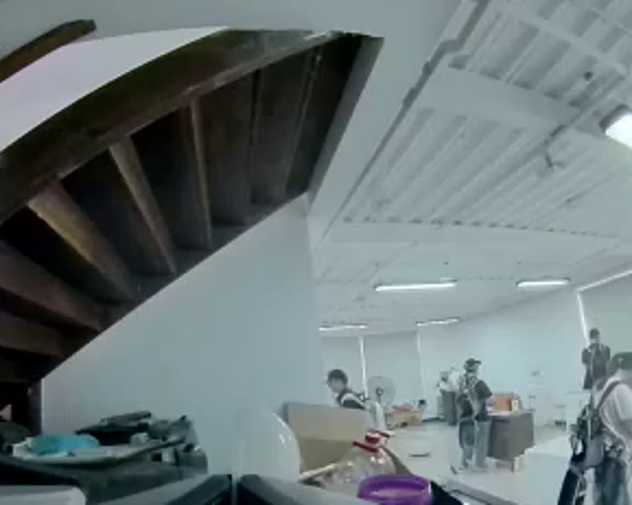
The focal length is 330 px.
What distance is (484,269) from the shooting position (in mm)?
4593

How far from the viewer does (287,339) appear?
1960 millimetres

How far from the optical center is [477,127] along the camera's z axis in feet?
6.507

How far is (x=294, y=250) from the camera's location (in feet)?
7.109

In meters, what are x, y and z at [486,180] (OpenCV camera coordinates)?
(1.317, -0.575, 2.554)

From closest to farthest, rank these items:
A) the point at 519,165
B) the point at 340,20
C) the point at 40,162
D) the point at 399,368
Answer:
the point at 40,162 → the point at 340,20 → the point at 519,165 → the point at 399,368

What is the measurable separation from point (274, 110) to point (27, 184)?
102.4cm

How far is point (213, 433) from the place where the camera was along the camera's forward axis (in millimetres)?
1631

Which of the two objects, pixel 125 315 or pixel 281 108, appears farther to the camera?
pixel 125 315

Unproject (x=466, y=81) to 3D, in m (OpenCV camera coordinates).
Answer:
(0.750, -0.836, 1.573)

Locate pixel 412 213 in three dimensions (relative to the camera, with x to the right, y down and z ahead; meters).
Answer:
(0.854, -0.356, 3.020)

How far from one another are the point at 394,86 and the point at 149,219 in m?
1.139

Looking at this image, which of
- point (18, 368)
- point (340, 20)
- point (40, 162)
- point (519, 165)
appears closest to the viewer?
point (40, 162)

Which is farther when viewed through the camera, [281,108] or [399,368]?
[399,368]

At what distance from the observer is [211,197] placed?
170.3 centimetres

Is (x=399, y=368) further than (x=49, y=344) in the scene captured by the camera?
Yes

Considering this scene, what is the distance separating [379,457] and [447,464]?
12.566ft

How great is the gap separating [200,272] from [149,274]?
0.305 meters

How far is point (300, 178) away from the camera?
7.158 ft

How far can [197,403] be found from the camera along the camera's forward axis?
1.666m

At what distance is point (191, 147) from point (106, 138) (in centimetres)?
38.8

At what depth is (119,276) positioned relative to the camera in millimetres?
1433

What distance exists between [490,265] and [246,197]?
3.858 meters
